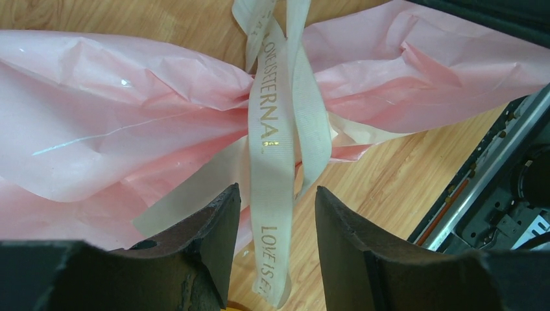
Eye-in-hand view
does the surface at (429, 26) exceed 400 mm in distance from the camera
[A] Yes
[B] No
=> [B]
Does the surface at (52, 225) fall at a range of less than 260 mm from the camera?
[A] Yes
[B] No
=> [A]
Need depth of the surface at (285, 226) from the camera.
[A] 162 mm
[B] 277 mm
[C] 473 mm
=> [A]
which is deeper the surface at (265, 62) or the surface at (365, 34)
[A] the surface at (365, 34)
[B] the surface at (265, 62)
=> [A]
